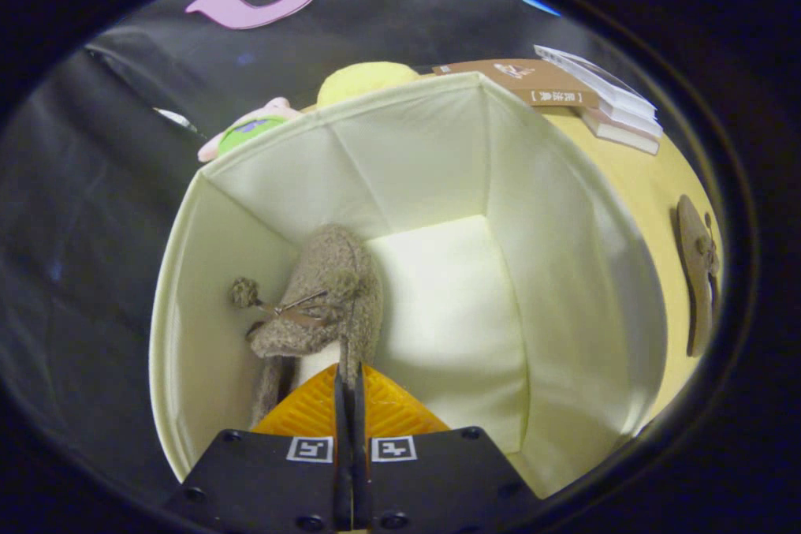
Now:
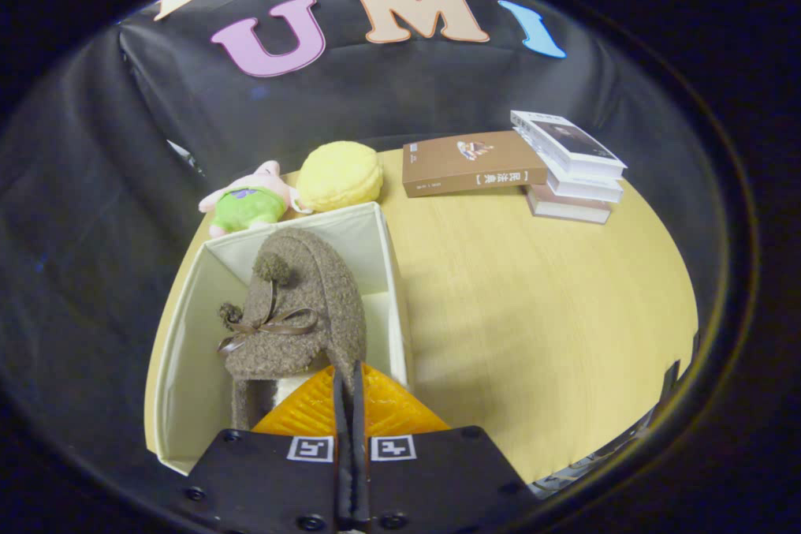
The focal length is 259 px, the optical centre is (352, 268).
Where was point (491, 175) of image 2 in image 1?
[546, 92]
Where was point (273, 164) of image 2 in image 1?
[281, 100]
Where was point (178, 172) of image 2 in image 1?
[169, 134]
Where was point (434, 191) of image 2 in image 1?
hidden
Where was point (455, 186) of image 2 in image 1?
hidden
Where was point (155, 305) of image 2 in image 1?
hidden
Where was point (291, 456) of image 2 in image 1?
on the gripper
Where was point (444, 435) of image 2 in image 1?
on the gripper
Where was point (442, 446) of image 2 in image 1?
on the gripper
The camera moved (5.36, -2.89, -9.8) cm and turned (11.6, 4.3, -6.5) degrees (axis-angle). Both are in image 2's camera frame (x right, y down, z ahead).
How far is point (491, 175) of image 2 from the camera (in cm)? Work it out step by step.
In image 1: (546, 92)
Lens distortion: too large to triangulate
Estimated depth ≈ 36.2 cm
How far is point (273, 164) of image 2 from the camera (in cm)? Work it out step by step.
In image 1: (281, 100)
Lens distortion: too large to triangulate
Estimated depth ≈ 55.3 cm
